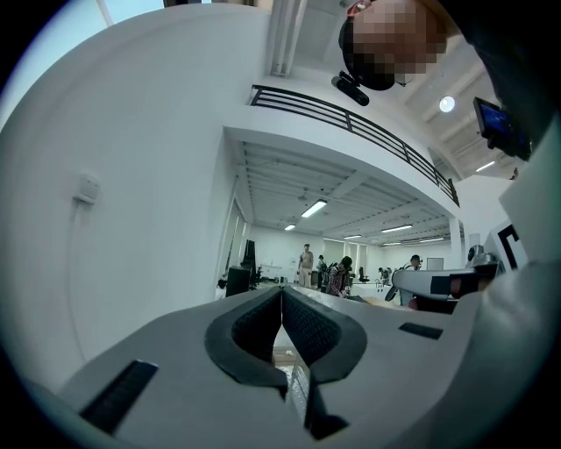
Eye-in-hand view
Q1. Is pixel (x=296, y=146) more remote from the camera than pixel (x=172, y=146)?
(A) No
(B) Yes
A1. B

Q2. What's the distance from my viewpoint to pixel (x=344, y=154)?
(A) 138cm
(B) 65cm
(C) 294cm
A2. A

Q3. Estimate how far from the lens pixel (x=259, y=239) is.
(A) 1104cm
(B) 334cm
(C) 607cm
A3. C

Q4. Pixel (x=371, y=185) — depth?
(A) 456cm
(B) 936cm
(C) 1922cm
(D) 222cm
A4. D

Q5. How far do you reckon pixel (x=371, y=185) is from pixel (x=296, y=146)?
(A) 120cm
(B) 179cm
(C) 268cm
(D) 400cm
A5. B

